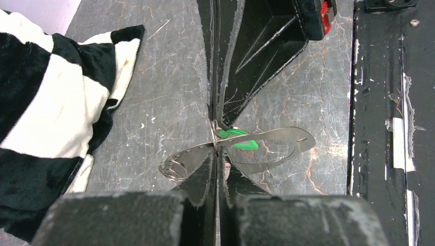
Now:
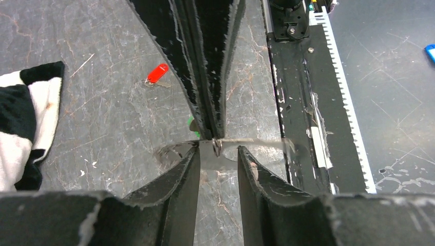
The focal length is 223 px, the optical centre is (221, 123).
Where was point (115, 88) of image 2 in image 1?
[182, 53]
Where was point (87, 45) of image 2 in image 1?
[165, 11]
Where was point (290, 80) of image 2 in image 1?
[375, 59]
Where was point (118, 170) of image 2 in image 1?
[172, 129]
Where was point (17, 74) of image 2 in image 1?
[108, 34]
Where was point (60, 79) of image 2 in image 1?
[138, 40]
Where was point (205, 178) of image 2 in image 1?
[252, 152]
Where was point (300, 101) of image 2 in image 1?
[384, 85]
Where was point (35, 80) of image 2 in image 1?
[120, 40]
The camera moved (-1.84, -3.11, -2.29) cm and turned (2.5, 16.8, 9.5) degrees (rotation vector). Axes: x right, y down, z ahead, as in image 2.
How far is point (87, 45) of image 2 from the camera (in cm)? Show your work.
Same point in image 1: (165, 11)
Lens distortion: small
Without the rotation = (165, 11) rotated by (-2.5, -16.8, -9.5) degrees = (70, 26)
Shift in y = 26 − 45 = -19 px
Pixels from centre = 26 − 123 = -97 px
Depth = (focal length × move down − pixels from centre × move ahead) / shift = (223 × (-3.11) − (-97) × (-2.29)) / (-19) = (-693.53 − 222.13) / (-19) = -915.66 / (-19) = 48.2 cm
